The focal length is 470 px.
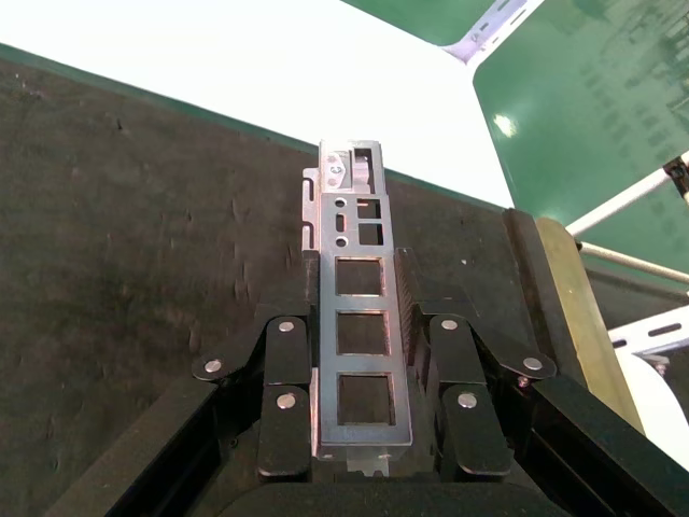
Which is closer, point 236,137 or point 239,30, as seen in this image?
point 236,137

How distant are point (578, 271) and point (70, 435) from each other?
328 mm

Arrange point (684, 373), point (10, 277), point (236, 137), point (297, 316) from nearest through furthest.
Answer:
point (297, 316), point (10, 277), point (236, 137), point (684, 373)

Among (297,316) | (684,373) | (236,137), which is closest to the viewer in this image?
(297,316)

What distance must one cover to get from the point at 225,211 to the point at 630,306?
1254 millimetres

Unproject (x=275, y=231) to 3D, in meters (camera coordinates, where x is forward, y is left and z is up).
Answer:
(0.231, 0.035, 0.014)

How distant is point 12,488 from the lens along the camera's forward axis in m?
0.136

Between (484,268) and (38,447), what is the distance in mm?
251

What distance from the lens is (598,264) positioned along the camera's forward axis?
1.225m

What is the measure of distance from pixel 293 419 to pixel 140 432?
0.029 m

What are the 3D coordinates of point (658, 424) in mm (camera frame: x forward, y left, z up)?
(355, -236, -125)

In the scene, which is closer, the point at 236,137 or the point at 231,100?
the point at 236,137

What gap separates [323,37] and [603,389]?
433 mm

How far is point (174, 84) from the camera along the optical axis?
1.195 ft

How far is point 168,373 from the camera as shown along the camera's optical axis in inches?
6.84

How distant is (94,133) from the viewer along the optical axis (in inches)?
7.99

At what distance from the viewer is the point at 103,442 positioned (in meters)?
0.152

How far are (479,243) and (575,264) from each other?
0.087 m

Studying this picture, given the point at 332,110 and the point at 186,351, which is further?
the point at 332,110

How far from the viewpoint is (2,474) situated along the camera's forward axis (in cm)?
13.6

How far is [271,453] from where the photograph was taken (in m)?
0.085

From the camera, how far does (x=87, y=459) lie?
0.149 meters

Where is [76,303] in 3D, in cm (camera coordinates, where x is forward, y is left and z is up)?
(16.8, 9.8, -1.6)
